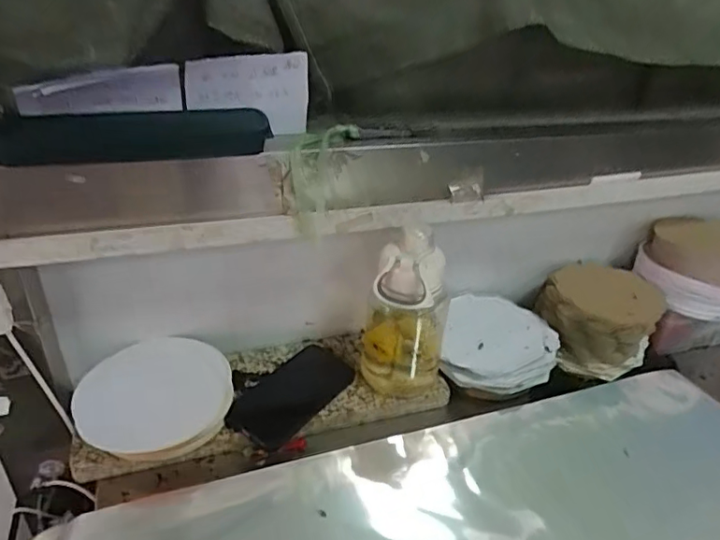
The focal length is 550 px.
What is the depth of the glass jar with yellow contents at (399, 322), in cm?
59.9
